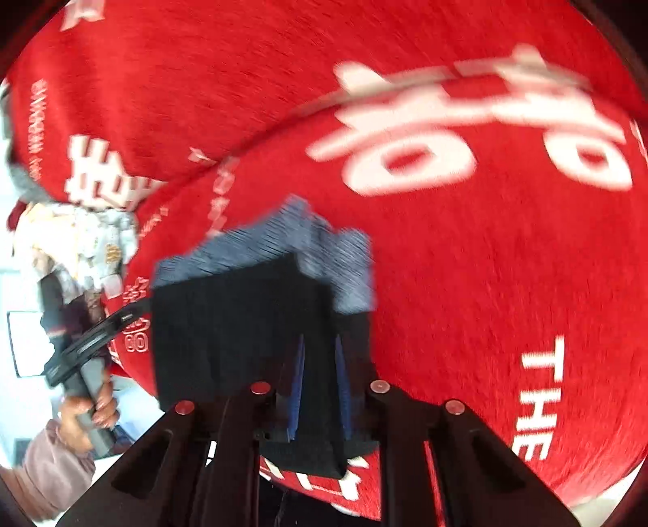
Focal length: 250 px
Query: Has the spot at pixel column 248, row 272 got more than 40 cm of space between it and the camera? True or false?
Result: false
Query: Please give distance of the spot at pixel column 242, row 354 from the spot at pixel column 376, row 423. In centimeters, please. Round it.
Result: 13 cm
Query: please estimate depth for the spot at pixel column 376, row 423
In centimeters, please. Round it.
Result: I'd estimate 7 cm.
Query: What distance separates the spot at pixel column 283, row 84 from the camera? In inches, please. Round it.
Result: 8 in from the camera.
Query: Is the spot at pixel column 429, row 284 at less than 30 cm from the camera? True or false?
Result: true
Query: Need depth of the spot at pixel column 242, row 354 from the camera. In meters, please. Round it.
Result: Estimated at 0.18 m.
